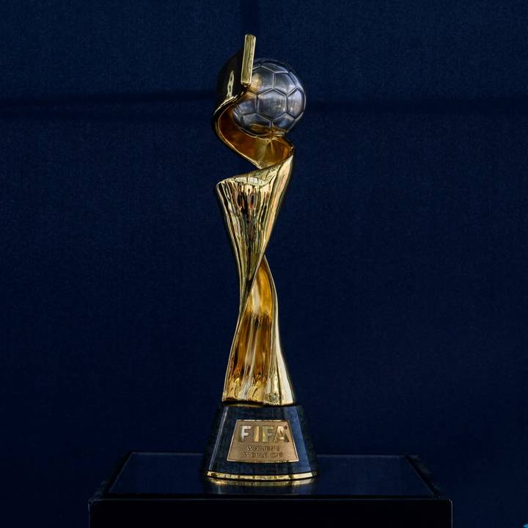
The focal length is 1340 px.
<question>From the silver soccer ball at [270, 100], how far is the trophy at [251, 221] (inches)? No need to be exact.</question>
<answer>5 inches.</answer>
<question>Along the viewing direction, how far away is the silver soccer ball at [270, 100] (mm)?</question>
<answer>1382 millimetres.</answer>
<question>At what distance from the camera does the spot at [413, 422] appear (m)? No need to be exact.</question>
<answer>1.74 metres.</answer>
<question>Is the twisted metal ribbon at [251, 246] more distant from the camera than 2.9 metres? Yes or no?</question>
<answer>No.</answer>
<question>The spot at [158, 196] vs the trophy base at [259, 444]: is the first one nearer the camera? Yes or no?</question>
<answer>No.</answer>
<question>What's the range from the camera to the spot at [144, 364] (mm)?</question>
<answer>1746 millimetres.</answer>
